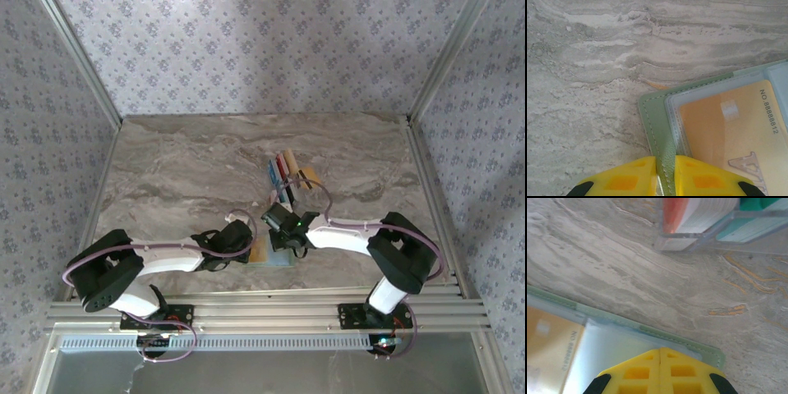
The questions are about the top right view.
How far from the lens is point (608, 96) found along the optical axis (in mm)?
93

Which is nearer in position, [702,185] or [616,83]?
[702,185]

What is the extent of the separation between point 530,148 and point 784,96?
137 mm

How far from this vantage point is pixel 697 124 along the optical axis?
9.0 centimetres

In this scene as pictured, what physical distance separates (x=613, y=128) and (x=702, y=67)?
6.2 cm

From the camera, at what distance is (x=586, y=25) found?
3.75 inches

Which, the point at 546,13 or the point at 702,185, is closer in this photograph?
the point at 702,185

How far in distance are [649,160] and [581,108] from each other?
0.044 meters

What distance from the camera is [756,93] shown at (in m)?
0.092

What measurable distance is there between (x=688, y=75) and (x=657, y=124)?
34 mm

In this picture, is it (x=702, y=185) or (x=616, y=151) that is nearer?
(x=702, y=185)

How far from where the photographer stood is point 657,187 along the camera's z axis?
9.2 cm

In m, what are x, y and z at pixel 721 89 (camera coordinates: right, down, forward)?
(0.034, -0.005, 0.093)

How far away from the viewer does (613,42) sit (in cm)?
9.7

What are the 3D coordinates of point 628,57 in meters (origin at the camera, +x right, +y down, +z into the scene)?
(-0.016, -0.023, 0.097)

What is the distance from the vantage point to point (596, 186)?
0.199ft

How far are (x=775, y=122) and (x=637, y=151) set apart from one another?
77 millimetres

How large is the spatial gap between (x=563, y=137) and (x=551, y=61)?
0.039 meters

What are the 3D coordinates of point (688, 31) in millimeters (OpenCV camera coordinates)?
(19, -40, 104)

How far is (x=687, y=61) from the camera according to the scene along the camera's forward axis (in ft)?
0.336

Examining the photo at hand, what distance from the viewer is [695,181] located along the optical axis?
6.8cm
